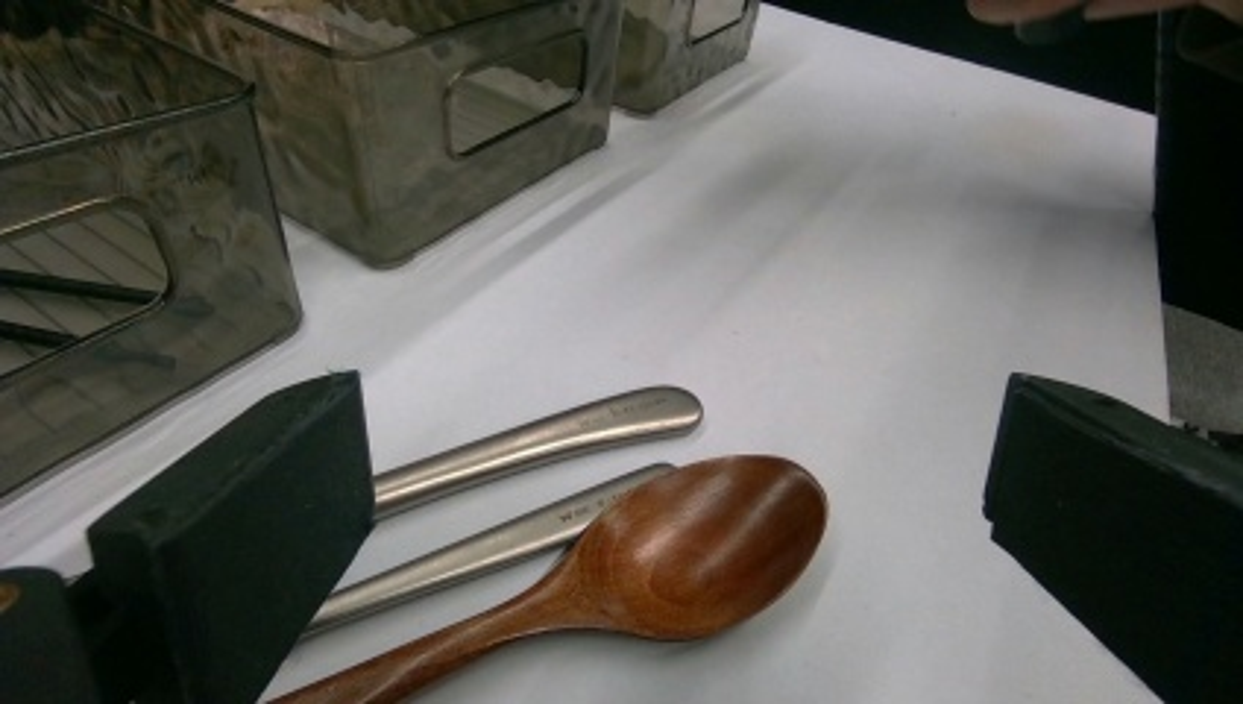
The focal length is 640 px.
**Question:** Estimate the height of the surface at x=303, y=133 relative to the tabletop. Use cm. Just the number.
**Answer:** 4.4

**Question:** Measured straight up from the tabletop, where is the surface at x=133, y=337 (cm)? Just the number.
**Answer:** 2.7

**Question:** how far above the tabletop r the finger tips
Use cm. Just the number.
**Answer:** 6.9

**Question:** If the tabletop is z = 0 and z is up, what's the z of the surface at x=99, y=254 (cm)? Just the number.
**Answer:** 0.0

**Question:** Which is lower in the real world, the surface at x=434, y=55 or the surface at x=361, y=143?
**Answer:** surface at x=361, y=143

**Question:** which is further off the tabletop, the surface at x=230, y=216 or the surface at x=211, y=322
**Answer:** surface at x=230, y=216

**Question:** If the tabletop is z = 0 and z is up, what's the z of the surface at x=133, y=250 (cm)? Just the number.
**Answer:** 0.0

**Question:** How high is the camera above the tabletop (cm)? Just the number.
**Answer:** 15.2

